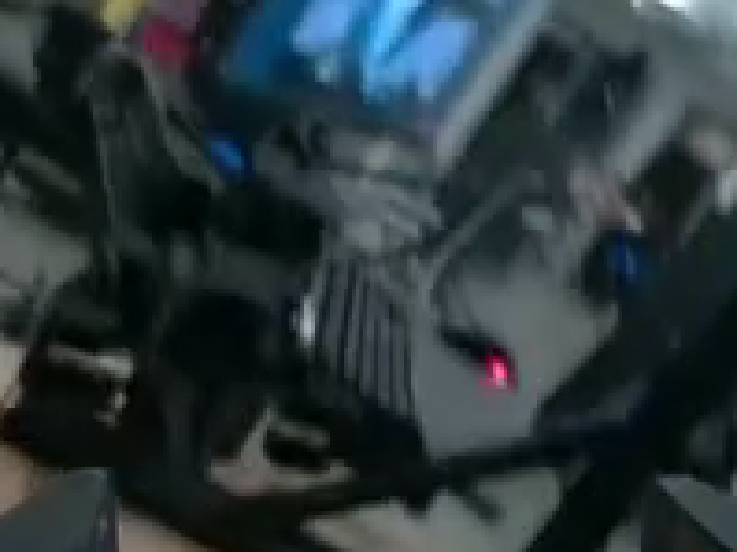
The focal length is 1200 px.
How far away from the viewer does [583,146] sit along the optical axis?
4053mm

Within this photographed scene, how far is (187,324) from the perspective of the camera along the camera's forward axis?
0.64 metres

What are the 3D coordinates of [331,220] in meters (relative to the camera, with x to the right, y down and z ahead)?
(-0.022, -0.030, 0.658)

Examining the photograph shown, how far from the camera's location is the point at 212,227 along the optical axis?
0.64 m

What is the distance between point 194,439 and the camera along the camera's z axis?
649 mm

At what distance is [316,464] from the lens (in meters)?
0.89

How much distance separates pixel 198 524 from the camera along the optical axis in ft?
2.61

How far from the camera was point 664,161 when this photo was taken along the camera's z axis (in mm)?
4024

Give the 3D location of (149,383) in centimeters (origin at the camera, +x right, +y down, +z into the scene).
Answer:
(-12.1, 5.9, 64.9)

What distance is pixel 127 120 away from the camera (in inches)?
23.93

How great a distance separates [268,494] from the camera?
2.743ft
